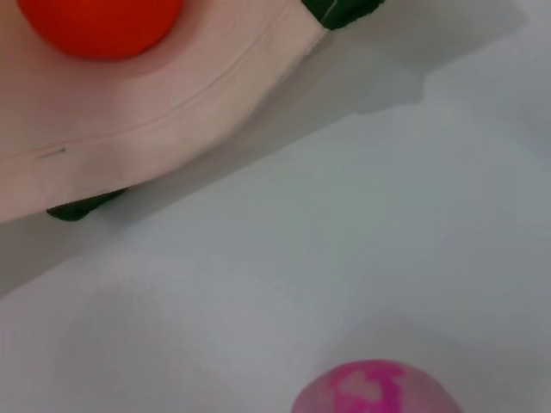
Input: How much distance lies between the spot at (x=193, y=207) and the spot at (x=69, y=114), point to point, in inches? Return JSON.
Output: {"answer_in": 2.8}
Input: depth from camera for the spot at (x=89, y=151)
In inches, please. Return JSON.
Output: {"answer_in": 8.9}
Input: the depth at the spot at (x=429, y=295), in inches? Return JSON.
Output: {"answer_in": 8.2}
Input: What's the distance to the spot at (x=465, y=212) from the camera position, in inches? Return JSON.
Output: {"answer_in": 8.6}
